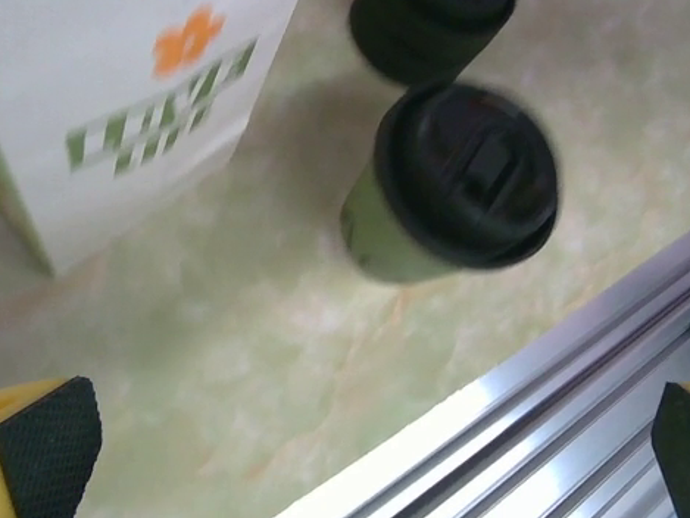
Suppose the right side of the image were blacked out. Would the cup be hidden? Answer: Yes.
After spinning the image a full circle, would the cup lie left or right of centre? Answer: Right.
